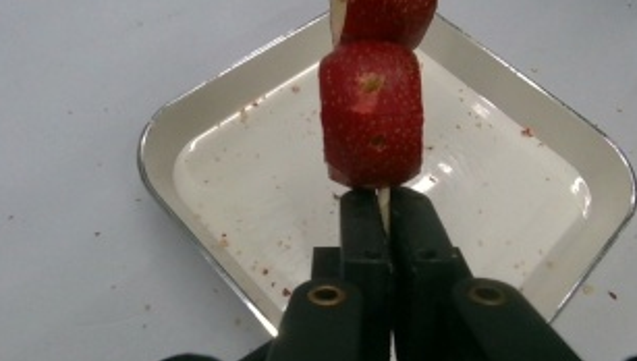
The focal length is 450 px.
If I'm looking through this camera, how far away is the point at 117,88?
[A] 339 millimeters
[B] 572 millimeters
[C] 119 millimeters
[D] 200 millimeters
Answer: [D]
How far off is the point at 154,17 from whoever took this picture?
[A] 225 millimeters
[B] 115 millimeters
Answer: [A]
Is the point at 343,92 located more distant from the camera compared to the point at 465,117?
[A] No
[B] Yes
Answer: [A]
